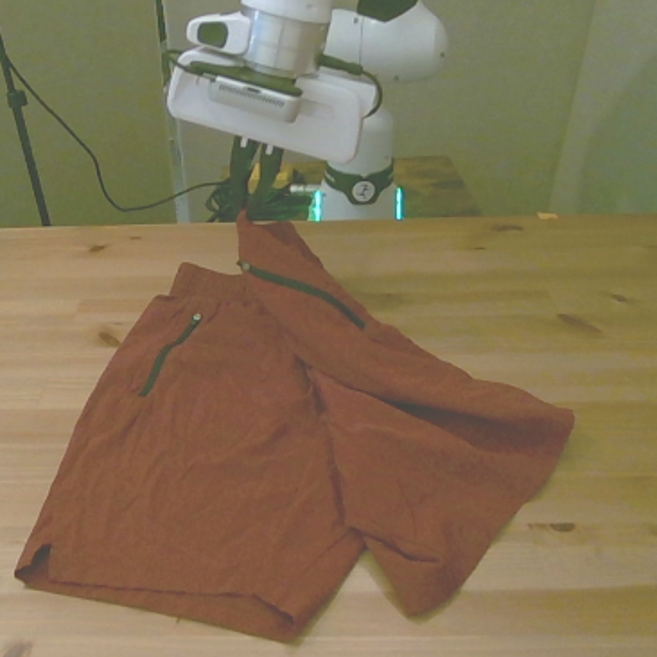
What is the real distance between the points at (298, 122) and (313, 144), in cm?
2.5
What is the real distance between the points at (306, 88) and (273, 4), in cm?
8.5
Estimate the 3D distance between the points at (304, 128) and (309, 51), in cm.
7.5
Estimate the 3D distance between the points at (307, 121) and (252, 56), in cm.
8.3
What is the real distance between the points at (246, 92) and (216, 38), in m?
0.060
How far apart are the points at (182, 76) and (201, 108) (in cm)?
3.7
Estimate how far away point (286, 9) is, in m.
0.628
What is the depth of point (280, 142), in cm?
70.5
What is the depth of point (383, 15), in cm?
70.8
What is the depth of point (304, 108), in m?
0.686
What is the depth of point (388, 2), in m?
0.693
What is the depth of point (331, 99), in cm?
67.3
